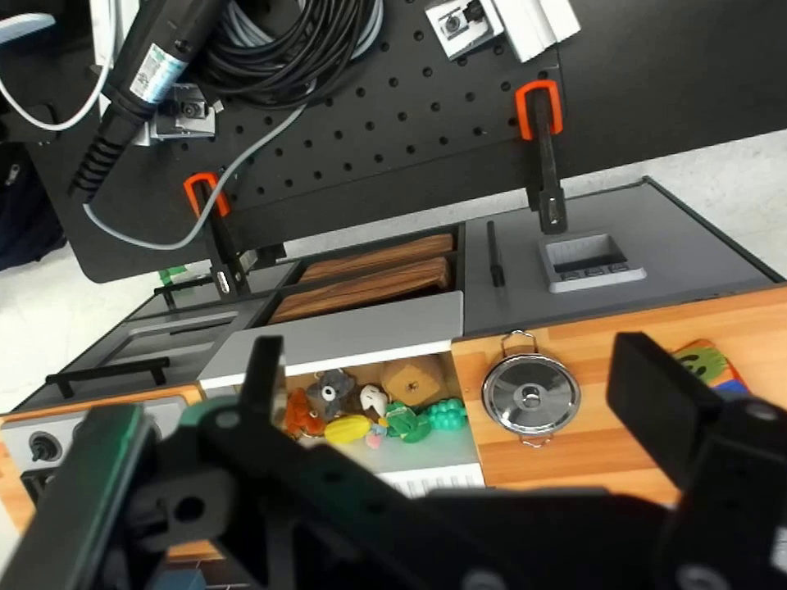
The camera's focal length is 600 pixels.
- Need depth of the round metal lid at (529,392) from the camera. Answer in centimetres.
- 66.2 cm
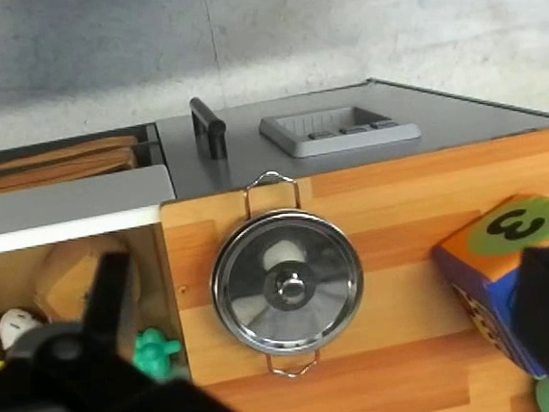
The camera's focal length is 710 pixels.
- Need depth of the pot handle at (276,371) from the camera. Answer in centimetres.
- 50.9 cm
